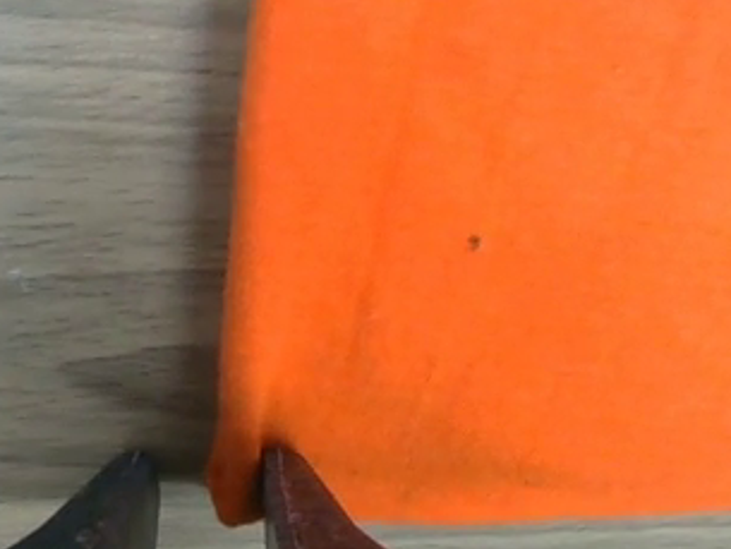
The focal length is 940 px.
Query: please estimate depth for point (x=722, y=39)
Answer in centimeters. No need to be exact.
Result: roughly 13 centimetres
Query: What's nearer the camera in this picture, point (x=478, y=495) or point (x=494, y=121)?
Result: point (x=494, y=121)
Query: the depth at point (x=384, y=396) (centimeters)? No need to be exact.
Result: roughly 14 centimetres
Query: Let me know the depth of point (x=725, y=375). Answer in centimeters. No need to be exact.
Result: roughly 16 centimetres
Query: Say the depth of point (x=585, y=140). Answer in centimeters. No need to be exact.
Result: roughly 13 centimetres
